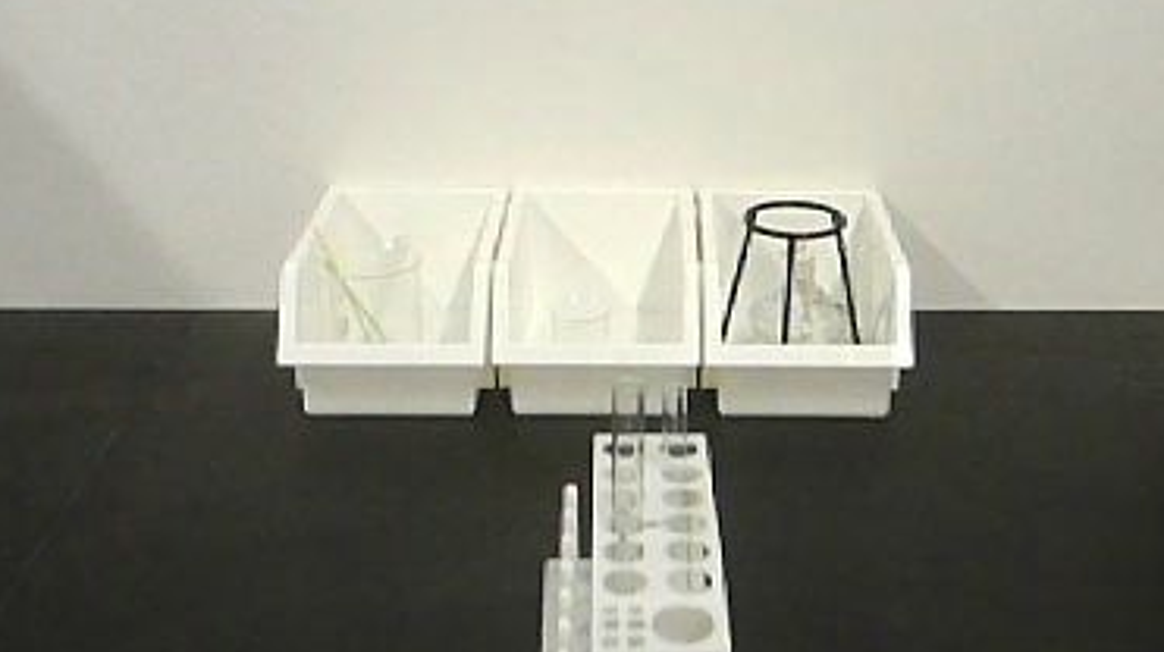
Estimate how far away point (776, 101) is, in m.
1.261
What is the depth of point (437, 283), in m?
1.316
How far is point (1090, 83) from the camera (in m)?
1.257
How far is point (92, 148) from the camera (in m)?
1.295
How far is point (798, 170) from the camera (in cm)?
128.4
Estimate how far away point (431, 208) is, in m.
1.298
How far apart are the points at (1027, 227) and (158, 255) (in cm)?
74.2
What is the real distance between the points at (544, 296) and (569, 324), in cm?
3.5
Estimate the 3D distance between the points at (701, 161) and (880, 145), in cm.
14.8
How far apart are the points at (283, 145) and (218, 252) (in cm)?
11.4
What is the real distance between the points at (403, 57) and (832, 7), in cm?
34.8
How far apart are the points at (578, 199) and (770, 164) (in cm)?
16.3
